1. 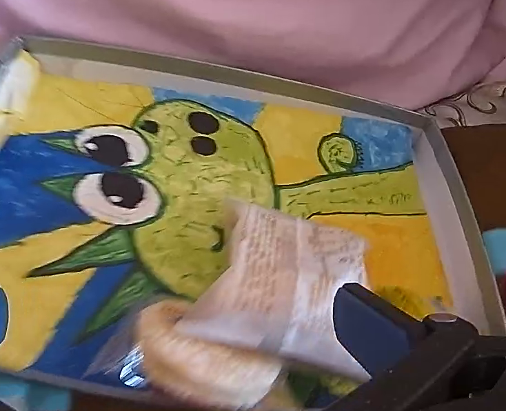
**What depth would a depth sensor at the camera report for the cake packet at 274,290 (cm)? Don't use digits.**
twenty-five centimetres

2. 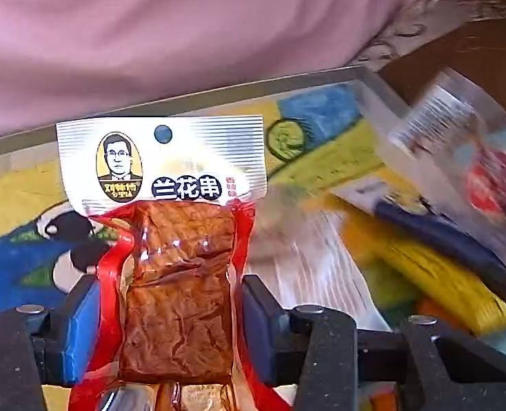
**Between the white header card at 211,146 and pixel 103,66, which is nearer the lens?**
the white header card at 211,146

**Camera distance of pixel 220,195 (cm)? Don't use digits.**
seventeen centimetres

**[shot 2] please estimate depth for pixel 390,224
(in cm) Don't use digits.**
thirty-two centimetres

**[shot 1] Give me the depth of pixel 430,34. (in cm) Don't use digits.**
forty-five centimetres

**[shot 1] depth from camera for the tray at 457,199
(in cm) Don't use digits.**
thirty-seven centimetres

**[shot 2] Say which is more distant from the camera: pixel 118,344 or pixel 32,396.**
pixel 118,344

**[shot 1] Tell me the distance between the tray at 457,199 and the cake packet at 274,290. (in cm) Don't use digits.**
twenty centimetres

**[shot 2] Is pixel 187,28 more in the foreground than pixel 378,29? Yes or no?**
yes

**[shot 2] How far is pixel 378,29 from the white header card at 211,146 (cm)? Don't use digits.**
thirty-five centimetres

